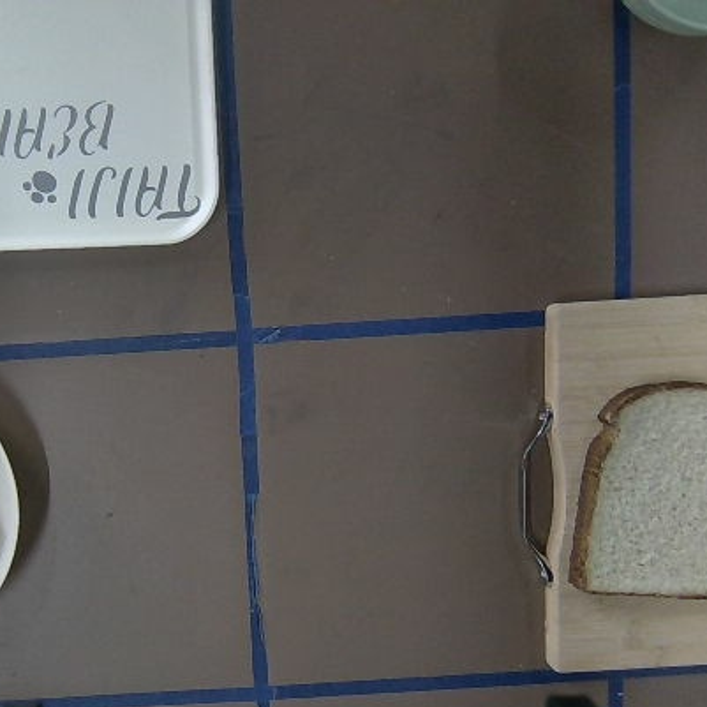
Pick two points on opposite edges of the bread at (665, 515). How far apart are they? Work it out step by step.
Actual size ~ 13.4 cm
Endpoints: (657, 595), (679, 383)
Apparent size = sqrt((679 - 657)**2 + (595 - 383)**2) = 213 px
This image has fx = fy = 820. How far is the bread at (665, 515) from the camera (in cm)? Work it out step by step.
Distance from the camera = focal length * actual size / apparent size = 820 * 13.4 / 213 = 51.6 cm
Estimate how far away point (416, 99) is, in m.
0.491
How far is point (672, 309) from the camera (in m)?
0.496
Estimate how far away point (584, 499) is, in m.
0.508
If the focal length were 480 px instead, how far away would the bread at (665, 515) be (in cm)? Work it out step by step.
Distance from the camera = focal length * actual size / apparent size = 480 * 13.4 / 213 = 30.2 cm
